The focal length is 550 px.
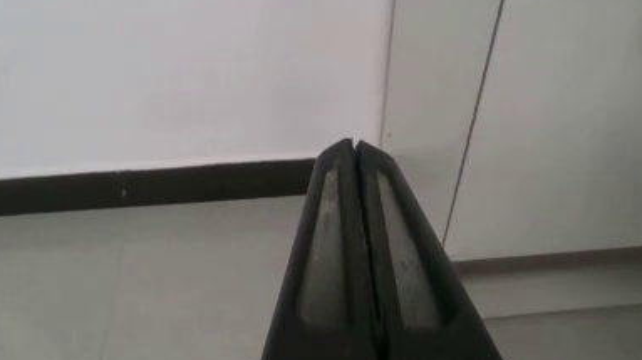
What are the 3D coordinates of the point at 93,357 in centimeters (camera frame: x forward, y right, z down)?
(59.6, -25.1, 19.5)

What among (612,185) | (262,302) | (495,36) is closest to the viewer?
(495,36)

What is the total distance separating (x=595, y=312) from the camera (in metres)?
0.68

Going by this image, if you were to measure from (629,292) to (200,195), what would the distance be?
0.56 m

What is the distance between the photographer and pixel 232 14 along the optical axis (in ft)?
1.94

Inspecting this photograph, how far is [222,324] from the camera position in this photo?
63.1cm

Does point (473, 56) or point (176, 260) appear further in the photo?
point (176, 260)

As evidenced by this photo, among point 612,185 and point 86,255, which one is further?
point 86,255

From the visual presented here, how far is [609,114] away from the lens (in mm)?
452

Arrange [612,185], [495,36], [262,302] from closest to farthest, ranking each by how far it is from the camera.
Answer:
[495,36] → [612,185] → [262,302]

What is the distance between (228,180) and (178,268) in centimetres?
13.1

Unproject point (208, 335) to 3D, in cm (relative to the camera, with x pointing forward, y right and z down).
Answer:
(61.9, -12.8, 17.6)

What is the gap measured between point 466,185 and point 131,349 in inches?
15.87

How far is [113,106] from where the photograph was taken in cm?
63.8

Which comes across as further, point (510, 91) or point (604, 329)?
point (604, 329)

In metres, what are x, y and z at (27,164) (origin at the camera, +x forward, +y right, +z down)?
(0.668, -0.363, -0.019)

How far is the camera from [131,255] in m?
0.68

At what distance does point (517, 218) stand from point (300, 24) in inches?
12.12

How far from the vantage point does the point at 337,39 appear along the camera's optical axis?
2.059ft

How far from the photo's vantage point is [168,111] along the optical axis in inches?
25.73

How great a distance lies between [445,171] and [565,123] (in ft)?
0.35

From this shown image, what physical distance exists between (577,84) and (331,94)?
309 mm

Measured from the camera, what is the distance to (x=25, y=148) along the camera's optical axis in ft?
2.15
